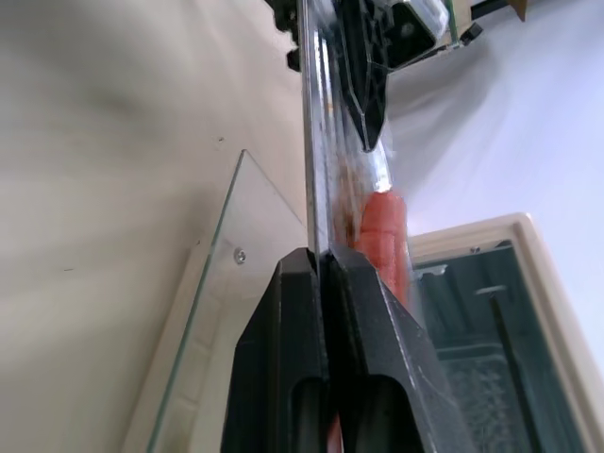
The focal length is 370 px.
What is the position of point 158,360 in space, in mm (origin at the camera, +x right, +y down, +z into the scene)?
(-68, 66, 183)

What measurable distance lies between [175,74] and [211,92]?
0.038 meters

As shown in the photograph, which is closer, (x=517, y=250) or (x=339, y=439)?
(x=339, y=439)

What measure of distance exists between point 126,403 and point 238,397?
134mm

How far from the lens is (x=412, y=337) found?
0.065 m

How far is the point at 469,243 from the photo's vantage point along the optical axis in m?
0.321

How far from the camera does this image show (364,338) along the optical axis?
61mm

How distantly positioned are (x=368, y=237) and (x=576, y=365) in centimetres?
17.9

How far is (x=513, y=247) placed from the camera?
0.947ft

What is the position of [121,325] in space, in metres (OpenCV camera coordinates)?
(-0.082, 0.046, 0.173)

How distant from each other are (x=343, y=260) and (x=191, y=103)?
0.237 metres

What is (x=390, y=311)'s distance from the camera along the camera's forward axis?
0.218 feet

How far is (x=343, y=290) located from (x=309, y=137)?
1.89 inches

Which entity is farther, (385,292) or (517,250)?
(517,250)

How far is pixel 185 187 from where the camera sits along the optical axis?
240 mm

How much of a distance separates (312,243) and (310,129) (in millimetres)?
34

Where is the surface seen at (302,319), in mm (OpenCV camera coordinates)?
(1, 16, 64)

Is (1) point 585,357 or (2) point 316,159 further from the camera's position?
(1) point 585,357

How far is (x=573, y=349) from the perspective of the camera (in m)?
0.222

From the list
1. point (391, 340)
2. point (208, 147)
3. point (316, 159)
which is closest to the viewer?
point (391, 340)

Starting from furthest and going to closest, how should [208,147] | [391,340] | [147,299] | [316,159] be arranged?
[208,147] > [147,299] > [316,159] > [391,340]

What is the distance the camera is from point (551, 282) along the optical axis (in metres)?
0.251

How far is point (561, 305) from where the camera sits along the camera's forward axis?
0.239m
